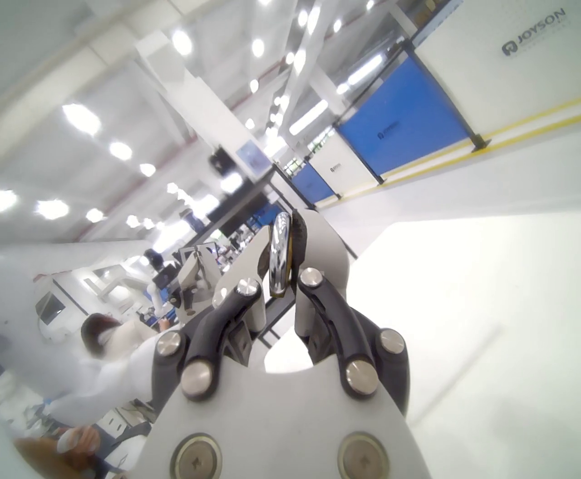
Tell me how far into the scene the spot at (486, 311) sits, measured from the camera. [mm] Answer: From the lens, the spot at (486, 311) is about 289 millimetres away.
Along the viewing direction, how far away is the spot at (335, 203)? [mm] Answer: The z-distance from the camera to the spot at (335, 203) is 4433 millimetres.
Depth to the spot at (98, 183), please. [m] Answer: Seen from the camera, the spot at (98, 183) lies at a depth of 4.376 metres.
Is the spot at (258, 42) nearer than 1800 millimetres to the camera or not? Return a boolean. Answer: false
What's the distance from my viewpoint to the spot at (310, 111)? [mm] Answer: From the viewpoint of this photo, the spot at (310, 111) is 6197 millimetres away.
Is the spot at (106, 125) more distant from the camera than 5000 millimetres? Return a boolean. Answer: false
